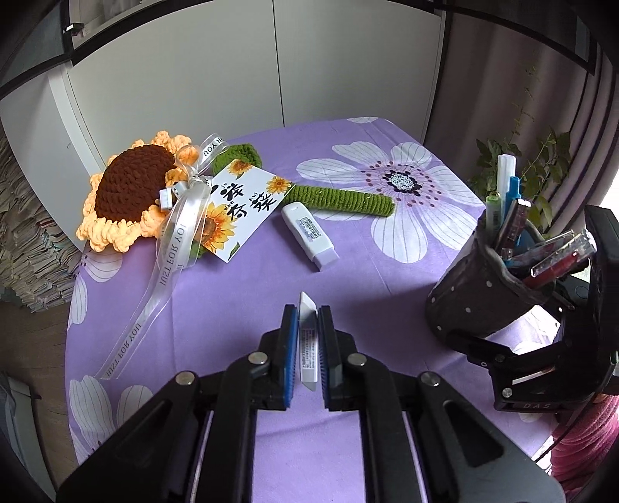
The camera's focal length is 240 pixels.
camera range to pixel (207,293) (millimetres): 198
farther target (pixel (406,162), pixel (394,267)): pixel (406,162)
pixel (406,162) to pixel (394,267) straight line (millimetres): 191
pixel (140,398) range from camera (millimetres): 134
